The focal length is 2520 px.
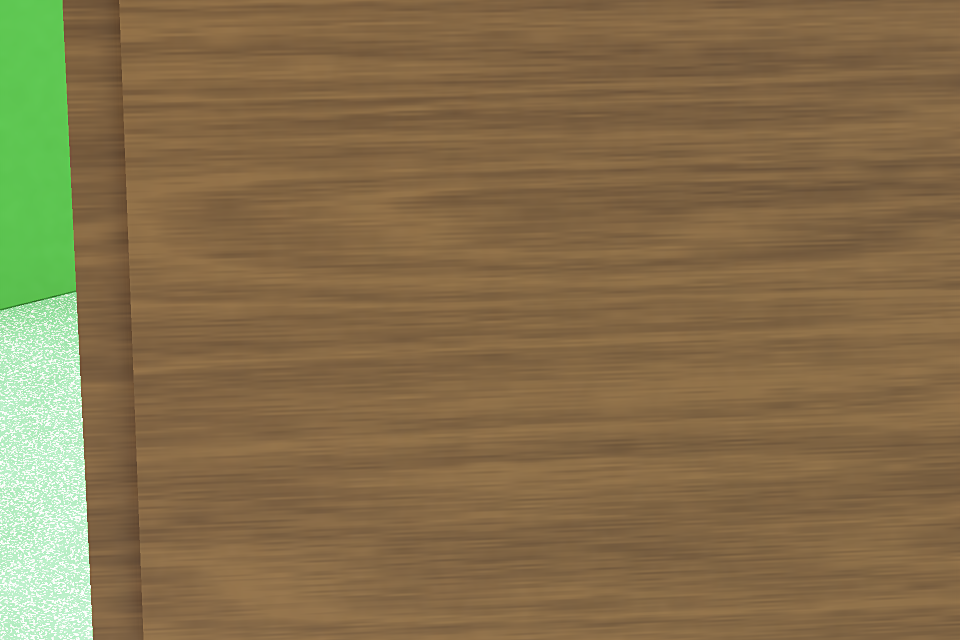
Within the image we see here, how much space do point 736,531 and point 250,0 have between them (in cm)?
11.2

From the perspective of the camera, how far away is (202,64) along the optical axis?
34.2 centimetres

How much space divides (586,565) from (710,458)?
25 mm

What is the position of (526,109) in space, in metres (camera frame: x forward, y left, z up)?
(0.351, -0.006, 0.029)

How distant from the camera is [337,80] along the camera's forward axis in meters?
0.346

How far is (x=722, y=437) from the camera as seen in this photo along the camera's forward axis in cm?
37.6

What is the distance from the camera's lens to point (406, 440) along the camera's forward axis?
0.370 metres

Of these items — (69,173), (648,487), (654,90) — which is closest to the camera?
(654,90)

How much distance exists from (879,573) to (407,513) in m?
0.075

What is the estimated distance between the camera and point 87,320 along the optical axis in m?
0.360

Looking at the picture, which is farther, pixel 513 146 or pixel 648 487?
pixel 648 487

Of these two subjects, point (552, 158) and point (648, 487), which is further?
point (648, 487)

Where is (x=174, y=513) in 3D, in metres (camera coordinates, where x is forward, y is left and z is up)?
(0.370, 0.045, -0.028)

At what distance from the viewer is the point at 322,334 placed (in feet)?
1.185

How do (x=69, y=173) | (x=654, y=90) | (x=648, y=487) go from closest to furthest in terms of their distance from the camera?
(x=654, y=90), (x=648, y=487), (x=69, y=173)

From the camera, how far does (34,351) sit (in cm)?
281.5

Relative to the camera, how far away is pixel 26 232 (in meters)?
2.893

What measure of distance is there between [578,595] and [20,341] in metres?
2.511

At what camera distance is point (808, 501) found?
1.256 ft

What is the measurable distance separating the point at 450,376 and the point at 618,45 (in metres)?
0.055

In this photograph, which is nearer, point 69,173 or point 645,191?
point 645,191

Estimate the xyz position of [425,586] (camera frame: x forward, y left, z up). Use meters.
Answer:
(0.381, 0.008, -0.040)

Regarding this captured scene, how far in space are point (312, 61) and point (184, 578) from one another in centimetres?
8.3
